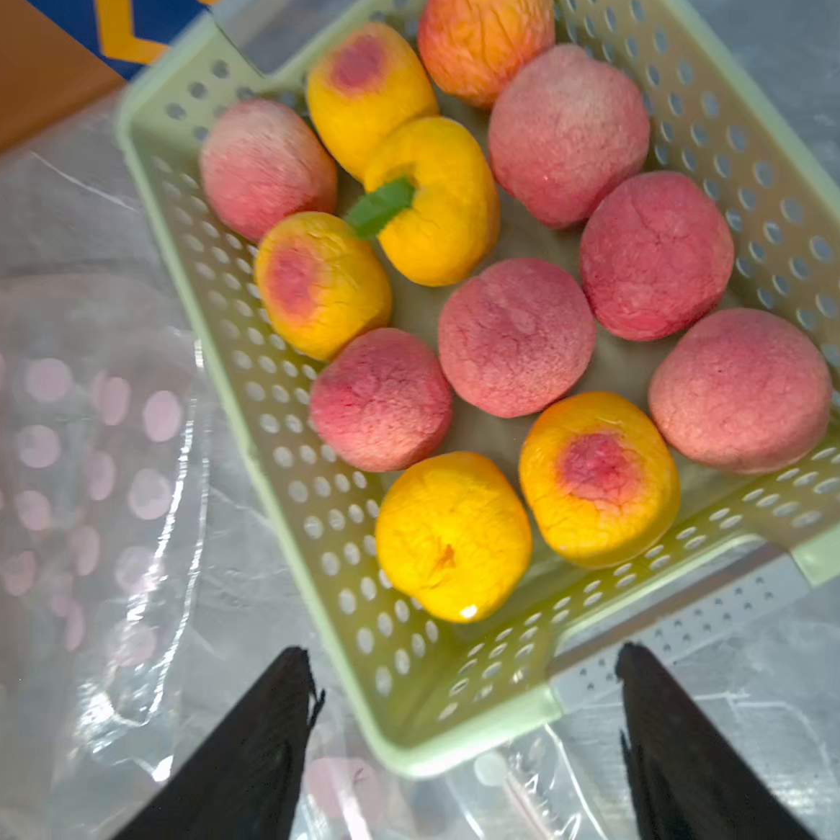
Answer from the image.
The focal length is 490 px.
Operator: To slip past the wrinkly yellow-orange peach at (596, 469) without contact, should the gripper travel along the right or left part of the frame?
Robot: left
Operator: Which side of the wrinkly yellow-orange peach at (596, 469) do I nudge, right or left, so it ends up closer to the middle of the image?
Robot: right
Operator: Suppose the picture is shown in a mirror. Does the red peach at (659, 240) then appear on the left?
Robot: yes
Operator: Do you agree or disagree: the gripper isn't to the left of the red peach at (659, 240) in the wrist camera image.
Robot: disagree
